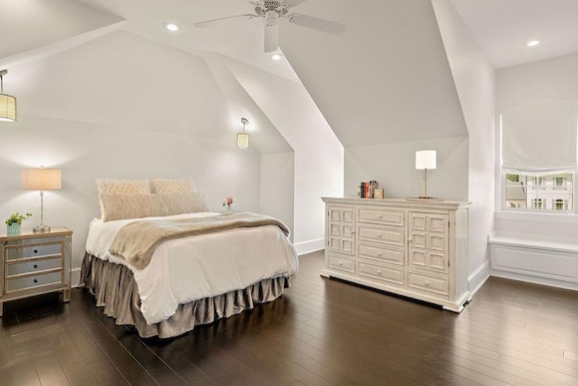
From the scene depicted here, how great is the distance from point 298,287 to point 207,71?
3.12 metres

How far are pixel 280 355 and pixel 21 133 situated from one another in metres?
3.60

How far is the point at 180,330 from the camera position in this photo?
256 centimetres

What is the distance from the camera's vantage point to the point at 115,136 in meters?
4.09

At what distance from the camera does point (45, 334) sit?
2563mm

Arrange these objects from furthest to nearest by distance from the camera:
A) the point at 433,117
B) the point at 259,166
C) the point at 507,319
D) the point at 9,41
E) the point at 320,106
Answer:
1. the point at 259,166
2. the point at 320,106
3. the point at 433,117
4. the point at 507,319
5. the point at 9,41

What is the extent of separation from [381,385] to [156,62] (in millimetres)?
3965

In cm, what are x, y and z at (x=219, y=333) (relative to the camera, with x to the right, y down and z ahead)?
(-59, 120, 261)

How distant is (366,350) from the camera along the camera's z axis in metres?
2.34

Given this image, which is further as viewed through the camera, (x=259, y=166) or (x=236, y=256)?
(x=259, y=166)

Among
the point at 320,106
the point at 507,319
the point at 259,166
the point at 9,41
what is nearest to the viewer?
the point at 9,41

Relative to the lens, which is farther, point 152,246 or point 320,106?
point 320,106

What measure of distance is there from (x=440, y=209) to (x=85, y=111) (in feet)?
14.0

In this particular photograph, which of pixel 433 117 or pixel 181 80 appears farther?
pixel 181 80

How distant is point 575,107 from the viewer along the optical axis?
3864 mm

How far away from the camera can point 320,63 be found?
3.42m

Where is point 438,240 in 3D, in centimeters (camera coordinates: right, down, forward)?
(157, 50, 319)

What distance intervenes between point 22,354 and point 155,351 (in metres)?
0.96

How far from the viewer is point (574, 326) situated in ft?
8.91

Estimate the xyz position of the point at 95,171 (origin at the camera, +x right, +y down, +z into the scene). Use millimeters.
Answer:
(-2486, -282, 3923)

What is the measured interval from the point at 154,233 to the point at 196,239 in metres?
0.35

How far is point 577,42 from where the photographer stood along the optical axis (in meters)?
3.48

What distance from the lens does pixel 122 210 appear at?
3.55 metres
